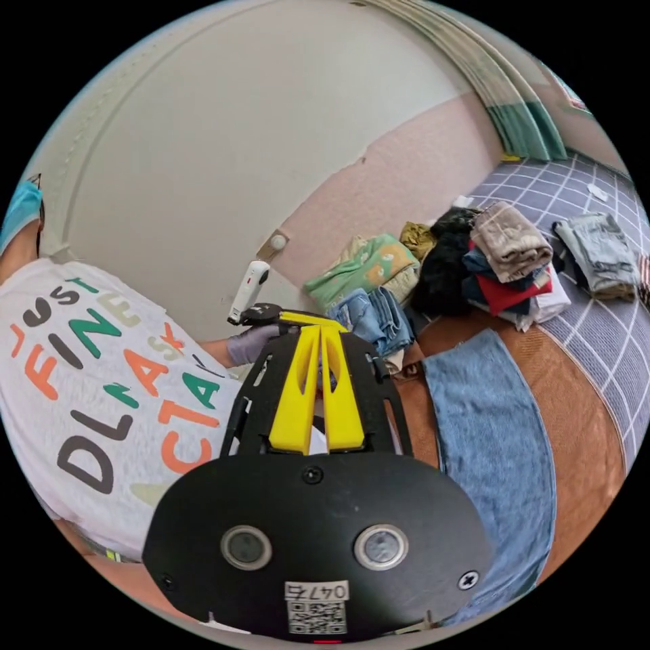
Operator: What is the true 3D distance from the point at column 174, row 247 to the point at column 322, row 216? [mm] Number only.
Robot: 830
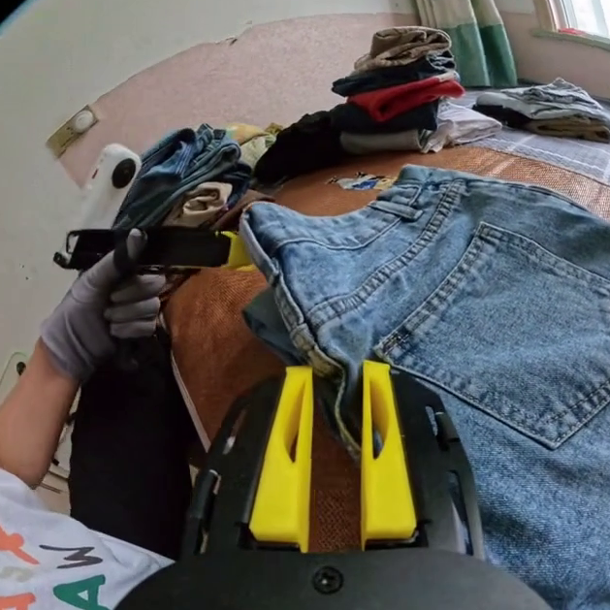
Operator: What is the true 3D distance from the point at column 232, row 318 to the point at column 319, row 597? [mm] Number only.
Robot: 412
